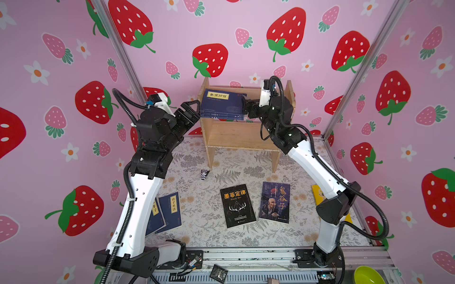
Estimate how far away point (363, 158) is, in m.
0.904
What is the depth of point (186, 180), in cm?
101.3
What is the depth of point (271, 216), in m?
0.863
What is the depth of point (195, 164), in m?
1.090
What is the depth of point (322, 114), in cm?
114.6
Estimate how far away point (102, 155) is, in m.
0.727
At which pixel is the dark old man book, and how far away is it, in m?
(275, 204), 0.903 m
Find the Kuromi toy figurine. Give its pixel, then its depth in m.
(203, 173), 1.010 m
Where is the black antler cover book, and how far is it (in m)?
(238, 209), 0.886 m
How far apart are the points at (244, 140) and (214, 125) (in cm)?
20.6
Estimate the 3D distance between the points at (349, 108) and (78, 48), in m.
1.323
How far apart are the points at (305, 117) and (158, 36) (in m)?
0.960
